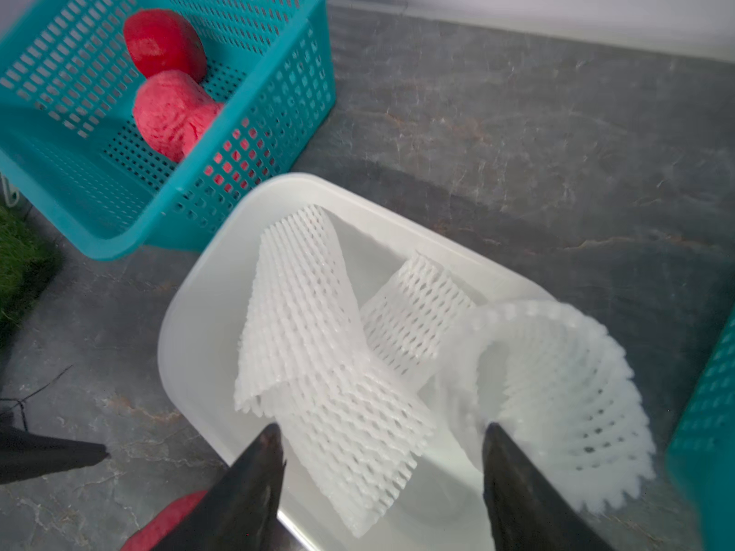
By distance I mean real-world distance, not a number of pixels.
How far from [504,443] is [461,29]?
358mm

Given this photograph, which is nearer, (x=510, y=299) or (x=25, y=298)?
(x=510, y=299)

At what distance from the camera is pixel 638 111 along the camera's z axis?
0.233 meters

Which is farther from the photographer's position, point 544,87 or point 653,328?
point 544,87

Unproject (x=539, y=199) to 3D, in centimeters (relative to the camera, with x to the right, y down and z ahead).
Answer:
(13.5, -5.6, 23.6)

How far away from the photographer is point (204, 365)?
0.737ft

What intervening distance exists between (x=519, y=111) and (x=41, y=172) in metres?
0.397

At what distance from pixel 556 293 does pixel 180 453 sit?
0.313 meters

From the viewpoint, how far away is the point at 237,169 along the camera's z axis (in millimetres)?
242

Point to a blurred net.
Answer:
[556,381]

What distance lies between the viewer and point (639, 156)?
0.223 meters

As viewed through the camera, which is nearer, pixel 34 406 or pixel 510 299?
pixel 510 299

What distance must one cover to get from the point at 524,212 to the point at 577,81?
0.125 metres

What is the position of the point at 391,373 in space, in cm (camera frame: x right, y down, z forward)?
(1.3, 4.9, 16.8)

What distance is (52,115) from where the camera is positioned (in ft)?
1.200

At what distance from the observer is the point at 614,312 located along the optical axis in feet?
0.660

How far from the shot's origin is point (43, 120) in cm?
36.0

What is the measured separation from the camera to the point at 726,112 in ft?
0.704
